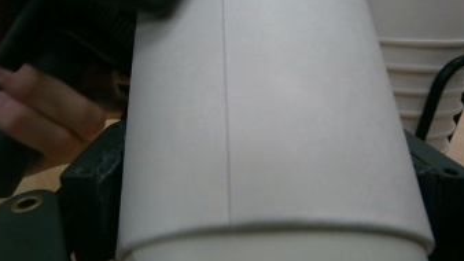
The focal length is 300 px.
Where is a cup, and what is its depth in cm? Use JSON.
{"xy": [264, 103], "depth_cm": 5.2}
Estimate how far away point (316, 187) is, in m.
0.047
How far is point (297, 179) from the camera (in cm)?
4.7
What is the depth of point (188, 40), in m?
0.061
